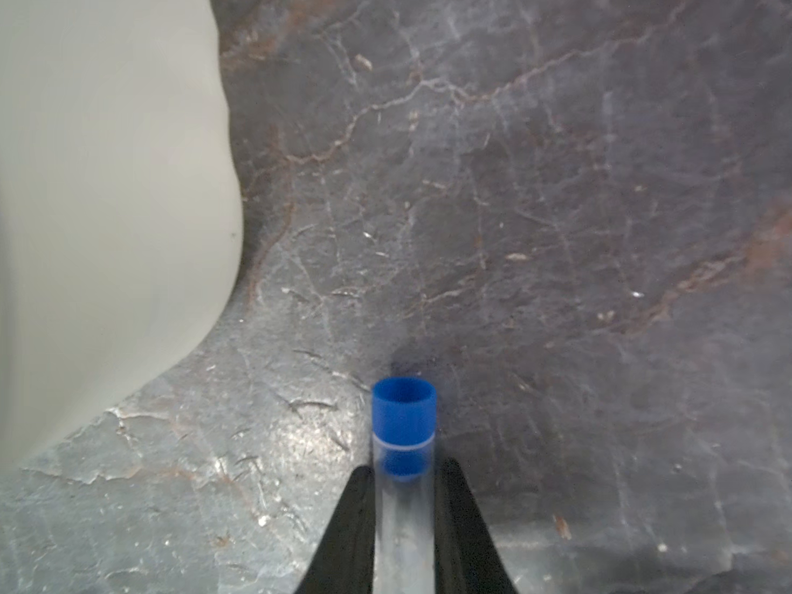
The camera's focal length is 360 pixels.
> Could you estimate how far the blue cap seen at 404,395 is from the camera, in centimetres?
Approximately 9.4 cm.
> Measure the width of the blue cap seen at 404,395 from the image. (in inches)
Approximately 0.6 in.
